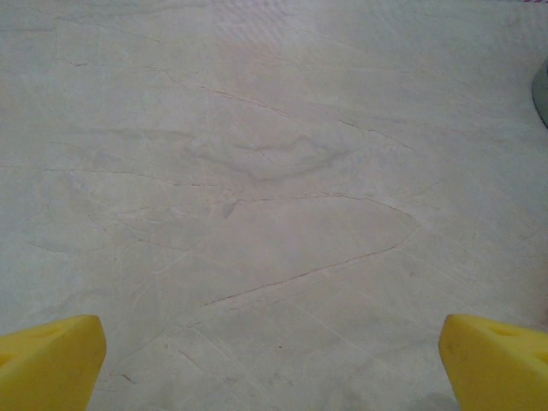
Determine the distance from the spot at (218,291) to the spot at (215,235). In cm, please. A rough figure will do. ~3 centimeters
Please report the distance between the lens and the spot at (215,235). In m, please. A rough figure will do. Roughly 0.17 meters.
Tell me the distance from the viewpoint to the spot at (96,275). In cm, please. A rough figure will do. The depth is 15 centimeters.
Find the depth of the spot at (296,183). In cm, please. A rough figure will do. I'd estimate 19 centimeters.
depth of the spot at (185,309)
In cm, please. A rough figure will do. Roughly 15 centimeters.
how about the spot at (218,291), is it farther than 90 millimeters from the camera yes
